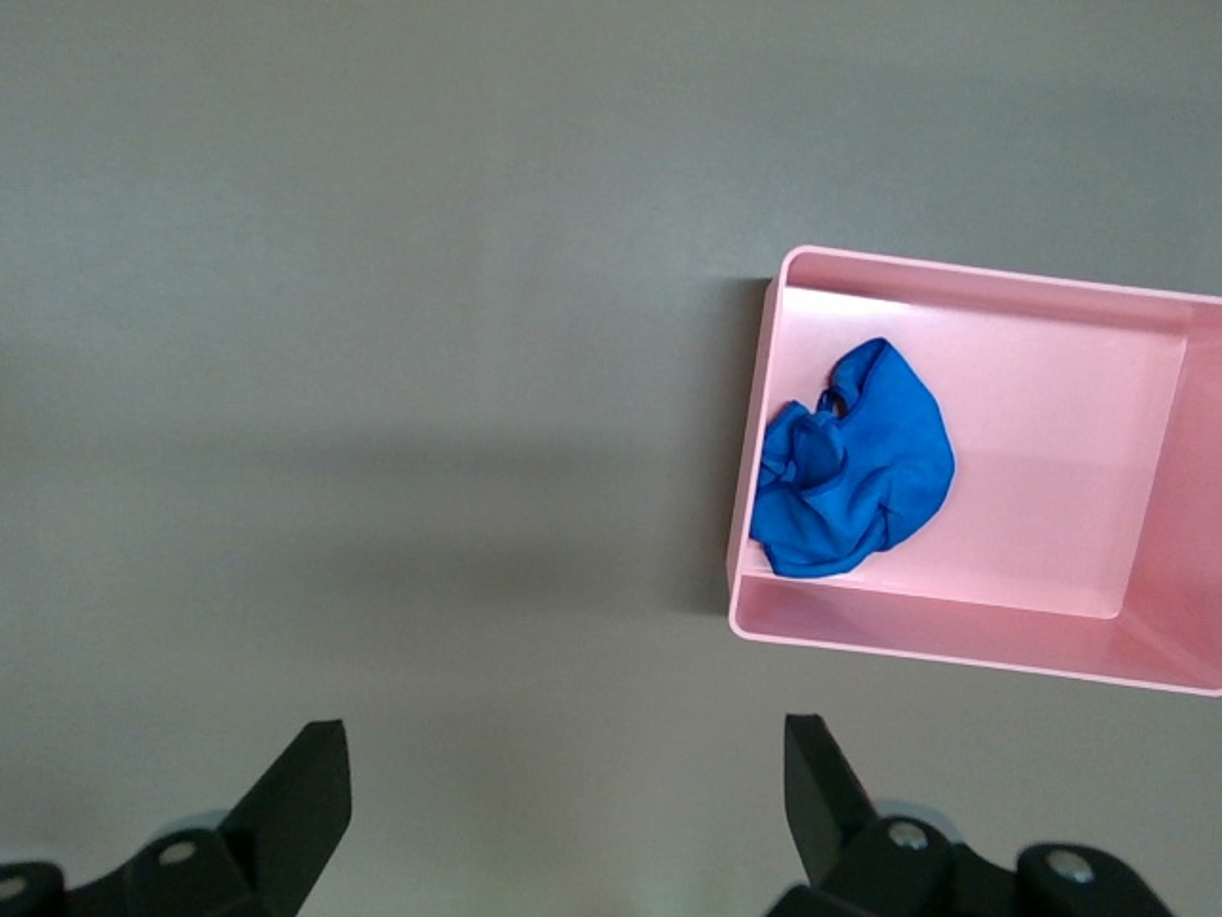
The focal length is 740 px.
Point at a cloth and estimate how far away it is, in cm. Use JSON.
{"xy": [854, 463], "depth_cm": 52.0}
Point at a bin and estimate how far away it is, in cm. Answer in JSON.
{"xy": [1072, 478], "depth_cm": 54.3}
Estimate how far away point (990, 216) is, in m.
0.516
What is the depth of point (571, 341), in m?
0.539
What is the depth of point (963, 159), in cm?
51.0
